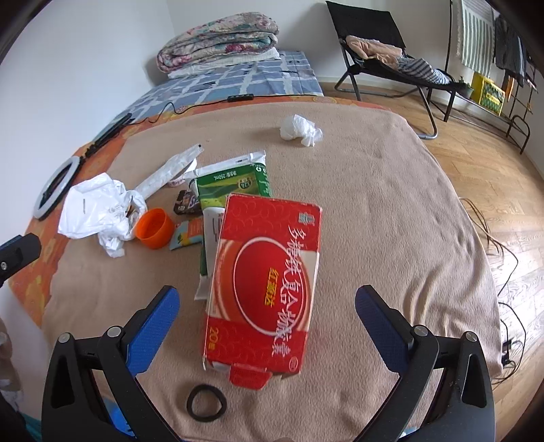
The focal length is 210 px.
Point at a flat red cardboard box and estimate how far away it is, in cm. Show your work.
Pixel: (265, 282)
Endpoints: (211, 286), (313, 301)
Size in pixels = √((313 − 211)² + (301 − 286)²) = 103 px
Real size ≈ 7.4 cm
Distance from the camera = focal length × real size ÷ size in pixels = 210 × 7.4 ÷ 103 = 15.1 cm
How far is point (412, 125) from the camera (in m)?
0.906
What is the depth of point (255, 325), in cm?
13.5
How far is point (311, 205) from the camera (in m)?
0.158
